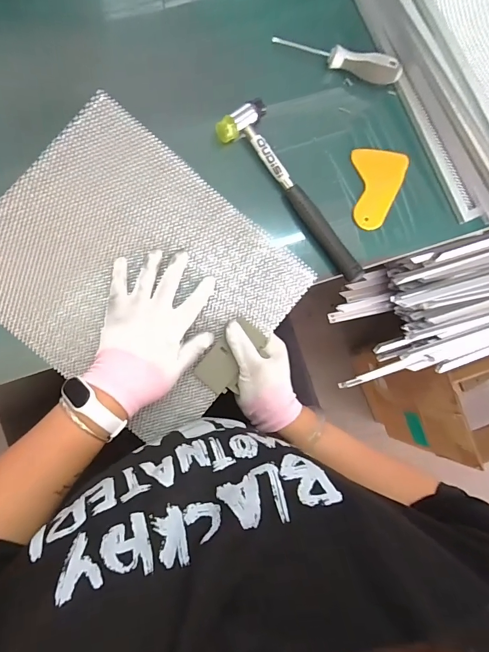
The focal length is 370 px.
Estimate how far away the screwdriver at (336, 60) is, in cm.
45.2
